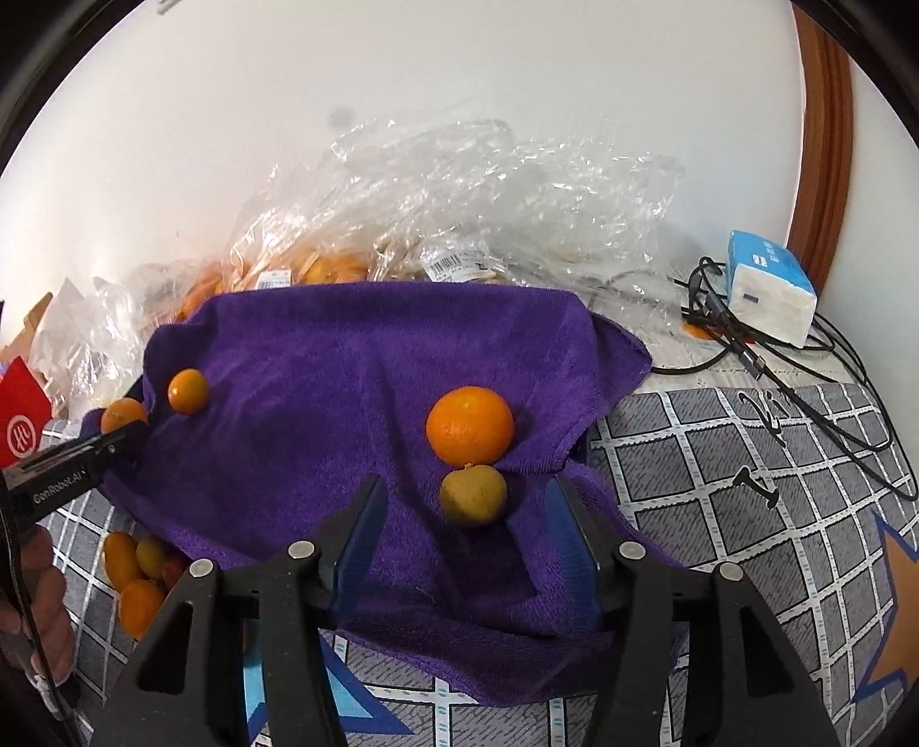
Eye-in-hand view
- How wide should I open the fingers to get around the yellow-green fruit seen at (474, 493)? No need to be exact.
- 1 inch
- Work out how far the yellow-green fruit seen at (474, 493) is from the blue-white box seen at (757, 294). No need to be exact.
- 12 inches
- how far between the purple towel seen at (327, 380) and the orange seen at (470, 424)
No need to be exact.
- 5 inches
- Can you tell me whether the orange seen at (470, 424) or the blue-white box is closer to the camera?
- The orange
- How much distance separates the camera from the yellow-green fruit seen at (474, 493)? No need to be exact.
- 5 inches
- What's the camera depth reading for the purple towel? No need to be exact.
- 9 inches
